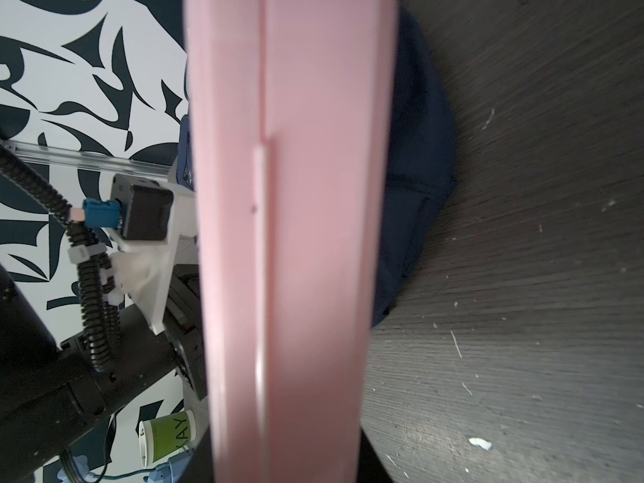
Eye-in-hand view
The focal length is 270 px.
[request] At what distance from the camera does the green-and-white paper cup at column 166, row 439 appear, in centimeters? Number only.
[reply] 6.5
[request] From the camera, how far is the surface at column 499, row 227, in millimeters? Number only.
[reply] 177
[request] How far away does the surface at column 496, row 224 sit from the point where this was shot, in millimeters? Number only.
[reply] 178
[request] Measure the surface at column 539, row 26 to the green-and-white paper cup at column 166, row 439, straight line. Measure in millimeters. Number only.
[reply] 243
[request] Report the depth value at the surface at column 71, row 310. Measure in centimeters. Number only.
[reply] 65.5
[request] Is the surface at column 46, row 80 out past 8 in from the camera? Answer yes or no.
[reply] yes
